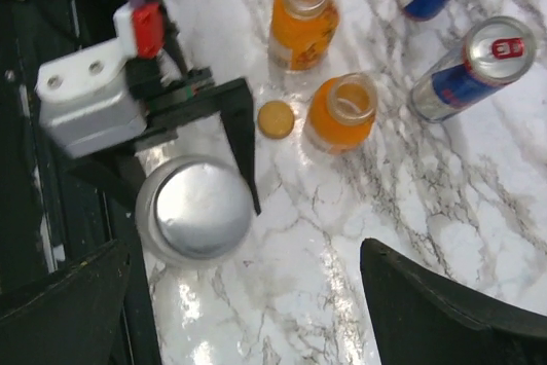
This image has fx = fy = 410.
- With a dark bar growing down from the image's top, would the orange bottle at (305,17) stay uncovered longer than the silver-grey round lid at (203,203)?
- No.
- If the column index for the orange bottle at (305,17) were accidentally copied from the silver lid at (500,44), would it be too small or too large, with columns numbered left to right?
- Too large.
- In a NumPy image array indexed as img[row, col] with row 0 at the top, is the row index of the silver-grey round lid at (203,203) larger than that of the silver lid at (500,44)?
- Yes.
- If a robot misplaced the silver-grey round lid at (203,203) onto the silver lid at (500,44)'s location, which direction in the image fixes it, right or left?
- Left.
- If the wrist camera were aimed at the silver-grey round lid at (203,203), which way should it pan to aim at the orange bottle at (305,17), left or right?
- Right.
- If two balls were rolled at equal speed straight from the camera, one to the silver-grey round lid at (203,203) and one to the orange bottle at (305,17), which object would be hit first, the silver-grey round lid at (203,203) or the orange bottle at (305,17)?
- The silver-grey round lid.
